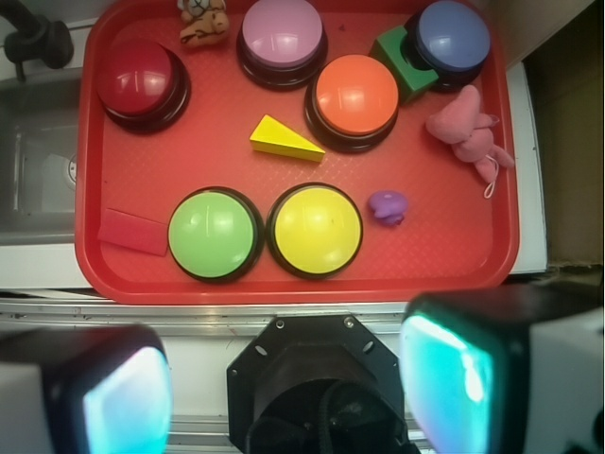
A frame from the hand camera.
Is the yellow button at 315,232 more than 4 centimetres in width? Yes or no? Yes
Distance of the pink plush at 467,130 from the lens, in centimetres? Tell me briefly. 25.9 centimetres, roughly.
